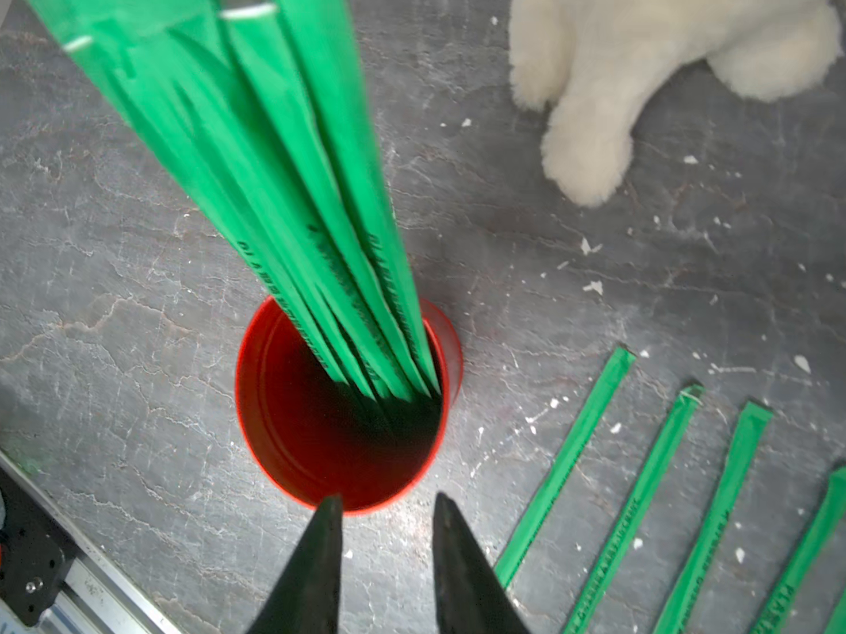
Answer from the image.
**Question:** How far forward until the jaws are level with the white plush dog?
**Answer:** 139 millimetres

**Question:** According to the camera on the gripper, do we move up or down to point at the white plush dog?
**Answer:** up

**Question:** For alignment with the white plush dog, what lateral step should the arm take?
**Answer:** 96 millimetres to the right

